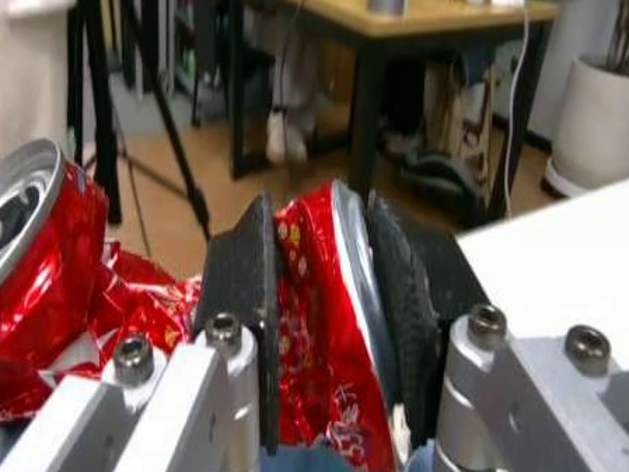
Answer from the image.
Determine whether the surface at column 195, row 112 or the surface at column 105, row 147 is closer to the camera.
surface at column 105, row 147
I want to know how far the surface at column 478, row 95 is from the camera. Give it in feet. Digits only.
7.6
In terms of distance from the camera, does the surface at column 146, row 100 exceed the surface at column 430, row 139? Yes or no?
Yes.
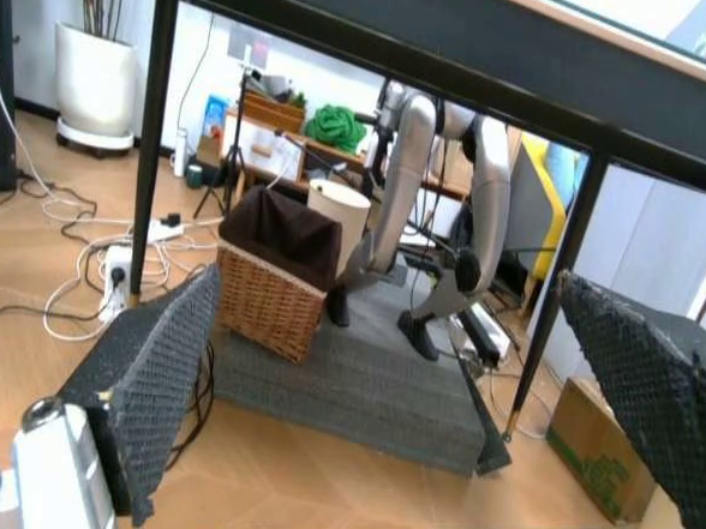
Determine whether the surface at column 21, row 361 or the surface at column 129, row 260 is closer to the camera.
surface at column 21, row 361
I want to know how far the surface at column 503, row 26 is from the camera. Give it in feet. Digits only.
0.9
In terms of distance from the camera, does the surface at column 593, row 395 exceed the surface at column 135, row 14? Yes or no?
No.
